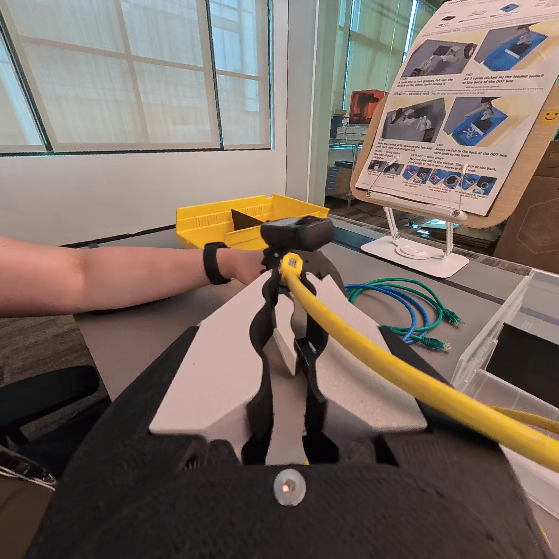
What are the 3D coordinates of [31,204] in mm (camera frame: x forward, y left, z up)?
(2307, 1930, 572)

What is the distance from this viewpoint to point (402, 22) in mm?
4429

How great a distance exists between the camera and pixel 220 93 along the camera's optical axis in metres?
3.042

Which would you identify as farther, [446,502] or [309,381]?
[309,381]

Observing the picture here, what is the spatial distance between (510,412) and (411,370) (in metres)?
0.116

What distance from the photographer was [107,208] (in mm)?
2648

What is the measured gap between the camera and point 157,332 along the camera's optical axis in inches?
16.42

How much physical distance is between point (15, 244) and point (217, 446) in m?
0.467

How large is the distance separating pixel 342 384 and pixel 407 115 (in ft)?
2.231

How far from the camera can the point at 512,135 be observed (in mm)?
458

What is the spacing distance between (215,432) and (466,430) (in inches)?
2.30

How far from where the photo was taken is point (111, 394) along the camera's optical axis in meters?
0.321

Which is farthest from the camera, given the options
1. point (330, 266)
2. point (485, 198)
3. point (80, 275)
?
point (485, 198)

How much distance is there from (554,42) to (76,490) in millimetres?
730

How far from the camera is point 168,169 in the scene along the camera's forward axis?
9.469ft

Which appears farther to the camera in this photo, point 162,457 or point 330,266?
point 330,266

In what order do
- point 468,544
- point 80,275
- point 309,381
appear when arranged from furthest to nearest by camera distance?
point 80,275
point 309,381
point 468,544

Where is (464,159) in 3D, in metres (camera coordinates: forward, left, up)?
(0.507, -0.344, 0.220)

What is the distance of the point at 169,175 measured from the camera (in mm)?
2913

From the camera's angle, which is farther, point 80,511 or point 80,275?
point 80,275

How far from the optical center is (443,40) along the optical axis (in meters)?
0.557

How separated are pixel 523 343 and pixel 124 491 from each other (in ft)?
1.294

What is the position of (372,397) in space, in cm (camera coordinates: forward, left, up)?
(6.9, -2.4, -3.1)
